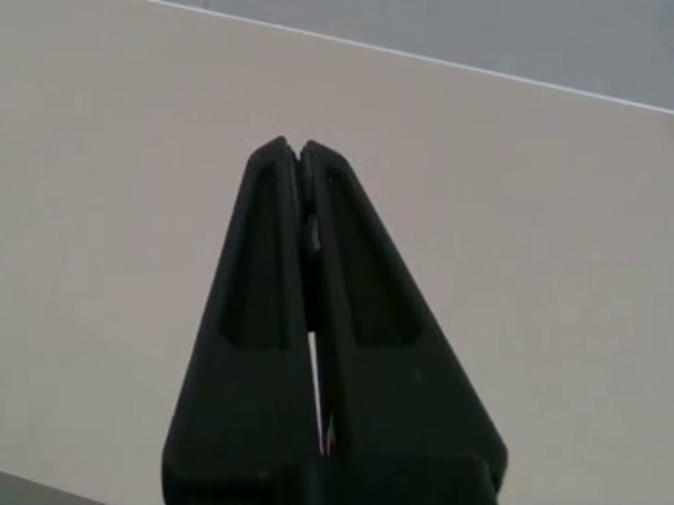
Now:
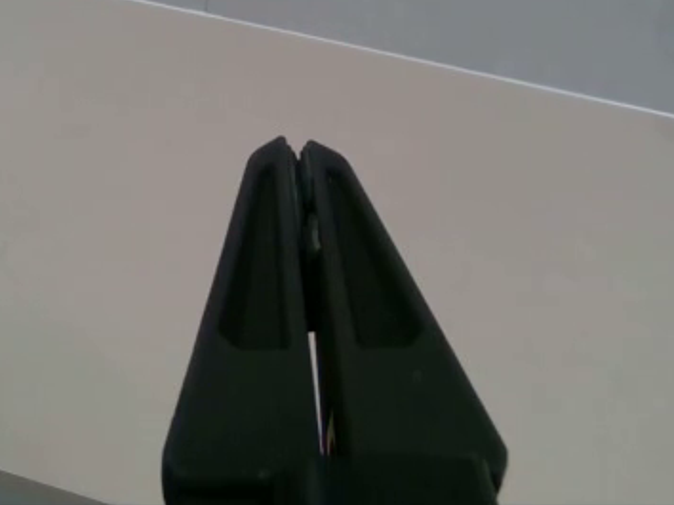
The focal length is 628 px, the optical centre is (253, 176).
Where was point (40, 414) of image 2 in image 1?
[42, 414]
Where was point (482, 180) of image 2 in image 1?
[485, 178]
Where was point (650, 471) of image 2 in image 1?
[655, 471]
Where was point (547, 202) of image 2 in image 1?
[550, 201]
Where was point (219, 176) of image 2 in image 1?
[221, 174]
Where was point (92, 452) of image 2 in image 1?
[93, 453]
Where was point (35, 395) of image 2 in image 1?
[36, 395]
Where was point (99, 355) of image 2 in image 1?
[101, 355]
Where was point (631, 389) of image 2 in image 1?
[635, 389]
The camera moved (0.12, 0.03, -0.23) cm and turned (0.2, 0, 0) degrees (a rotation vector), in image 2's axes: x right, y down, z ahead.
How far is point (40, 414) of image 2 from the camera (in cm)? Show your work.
Same point in image 1: (42, 414)
Lens distortion: small
With the camera's turn undone = (42, 414) rotated by (-0.2, 0, 0) degrees = (42, 417)
Shift in y = 417 - 414 = 3 px, too small to triangulate
Depth by eye ≈ 28.2 cm
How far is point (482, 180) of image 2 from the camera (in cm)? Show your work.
Same point in image 1: (485, 178)
Lens distortion: small
With the camera's turn undone = (485, 178) rotated by (-0.2, 0, 0) degrees = (485, 180)
Shift in x = 485 - 482 = 3 px, too small to triangulate
Depth by eye ≈ 44.5 cm
